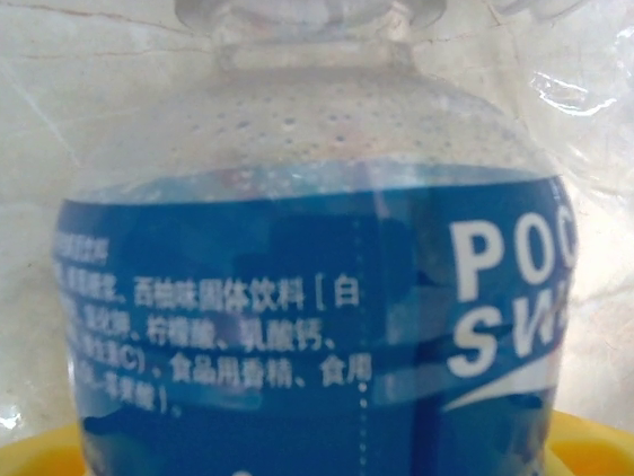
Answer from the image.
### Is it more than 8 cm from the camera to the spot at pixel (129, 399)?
Nope.

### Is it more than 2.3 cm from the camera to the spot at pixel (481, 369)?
Yep.

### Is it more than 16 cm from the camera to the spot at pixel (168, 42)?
Nope.

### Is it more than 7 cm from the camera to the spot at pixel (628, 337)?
Yep.

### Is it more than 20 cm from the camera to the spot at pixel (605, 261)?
Nope.

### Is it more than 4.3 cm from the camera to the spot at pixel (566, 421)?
Yep.

